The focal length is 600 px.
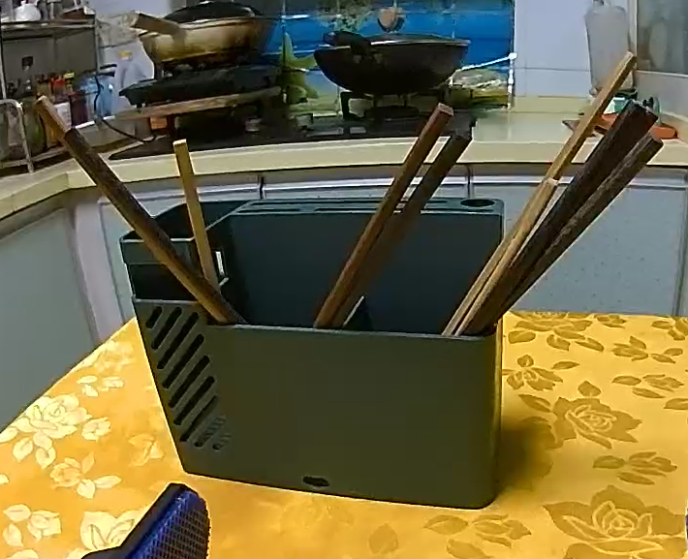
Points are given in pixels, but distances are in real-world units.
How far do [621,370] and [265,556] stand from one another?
0.316m

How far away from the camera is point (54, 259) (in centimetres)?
112.6

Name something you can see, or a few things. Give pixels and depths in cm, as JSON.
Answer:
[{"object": "dark green utensil holder", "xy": [337, 405], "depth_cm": 32.0}]

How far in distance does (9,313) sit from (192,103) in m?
0.536

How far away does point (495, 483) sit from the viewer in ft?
1.080

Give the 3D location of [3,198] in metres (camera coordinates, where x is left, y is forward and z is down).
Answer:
(0.627, 0.956, -0.155)

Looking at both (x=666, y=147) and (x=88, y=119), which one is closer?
(x=666, y=147)

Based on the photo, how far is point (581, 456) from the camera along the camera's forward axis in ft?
1.157

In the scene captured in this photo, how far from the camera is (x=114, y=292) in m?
1.215

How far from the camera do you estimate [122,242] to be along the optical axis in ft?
1.076

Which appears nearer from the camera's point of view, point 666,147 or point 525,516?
point 525,516

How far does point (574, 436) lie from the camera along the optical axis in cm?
37.3

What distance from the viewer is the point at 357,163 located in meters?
1.004

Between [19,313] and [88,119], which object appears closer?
[19,313]

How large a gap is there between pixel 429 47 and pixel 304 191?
373 mm

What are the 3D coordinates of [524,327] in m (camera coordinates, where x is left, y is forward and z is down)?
(-0.167, 0.534, 0.044)

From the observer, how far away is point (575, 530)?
294mm

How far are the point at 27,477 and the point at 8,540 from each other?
7.0 cm
